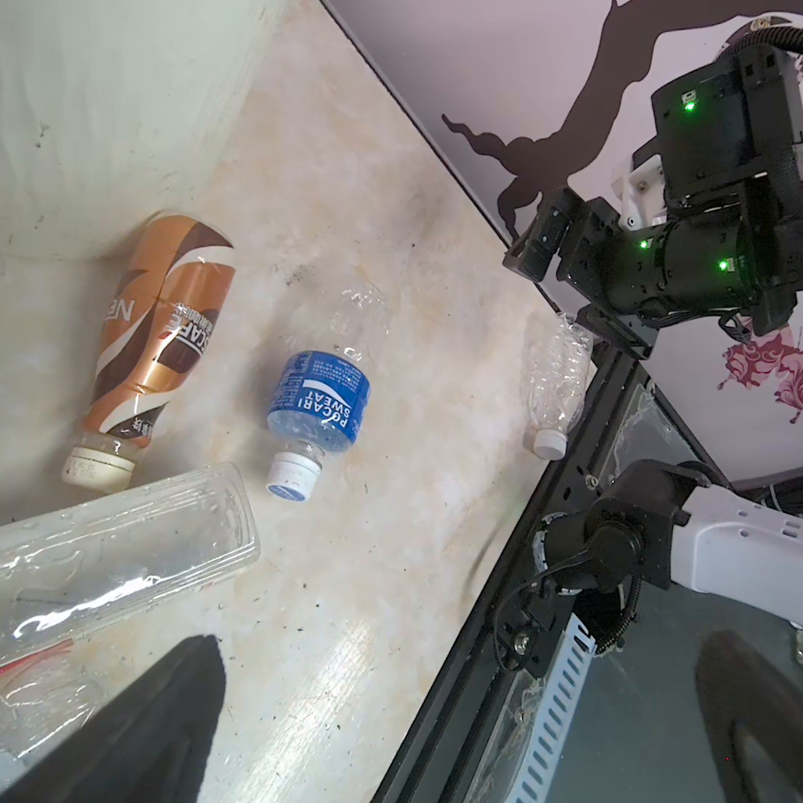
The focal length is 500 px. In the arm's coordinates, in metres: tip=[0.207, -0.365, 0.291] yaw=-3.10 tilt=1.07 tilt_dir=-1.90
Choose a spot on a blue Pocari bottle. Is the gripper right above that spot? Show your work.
Blue Pocari bottle: pixel (340, 322)
Spot straight below the gripper: (187, 667)
Offset right in the picture: about 0.064 m
Offset up in the picture: about 0.248 m
Picture right, in the arm's axes = (cos(yaw), sin(yaw)) = (cos(-3.10), sin(-3.10)) = (-0.999, -0.042)
Picture up, in the arm's axes = (-sin(yaw), cos(yaw)) = (0.042, -0.999)
Move = offset right * picture right + offset up * picture up = 0.064 * (-0.999, -0.042) + 0.248 * (0.042, -0.999) = (-0.054, -0.250) m
Goal = tip + move = (0.207, -0.365) + (-0.054, -0.250) = (0.153, -0.615) m
Distance to move = sqrt((-0.054)^2 + (-0.250)^2) = 0.256 m
Lined up (within 0.02 m)? 0.256 >= 0.02, so no
